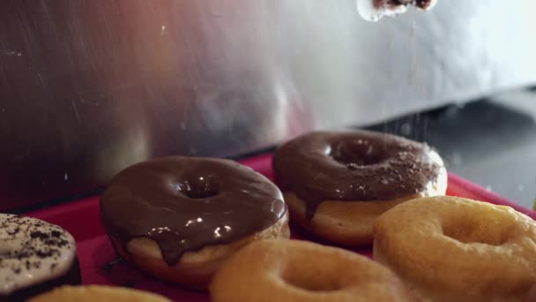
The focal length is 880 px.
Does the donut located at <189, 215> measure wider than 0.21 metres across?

No

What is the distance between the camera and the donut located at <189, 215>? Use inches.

17.5

